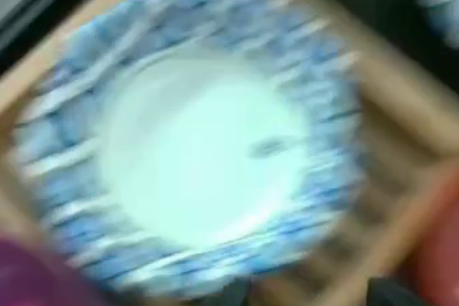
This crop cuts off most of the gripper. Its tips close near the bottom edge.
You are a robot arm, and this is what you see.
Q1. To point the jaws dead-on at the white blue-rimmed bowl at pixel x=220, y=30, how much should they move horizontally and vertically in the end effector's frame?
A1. 40 millimeters left and 72 millimeters up, roughly.

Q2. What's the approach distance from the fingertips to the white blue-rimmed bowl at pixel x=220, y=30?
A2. About 182 millimeters.

